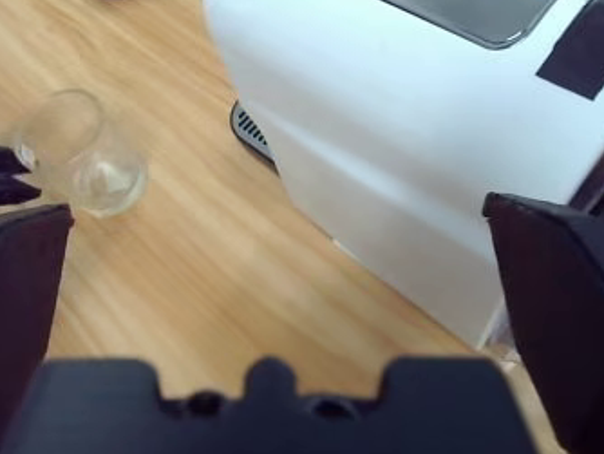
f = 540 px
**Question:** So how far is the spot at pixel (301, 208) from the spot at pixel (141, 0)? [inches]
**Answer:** ~12 in

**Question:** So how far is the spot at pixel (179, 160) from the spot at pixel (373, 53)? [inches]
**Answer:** ~11 in

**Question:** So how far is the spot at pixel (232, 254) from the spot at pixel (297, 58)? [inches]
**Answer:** ~8 in

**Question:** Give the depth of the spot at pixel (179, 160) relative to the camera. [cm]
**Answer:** ~46 cm

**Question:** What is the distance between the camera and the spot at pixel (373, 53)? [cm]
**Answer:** ~21 cm

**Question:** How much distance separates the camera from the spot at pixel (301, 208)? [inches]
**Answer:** ~16 in

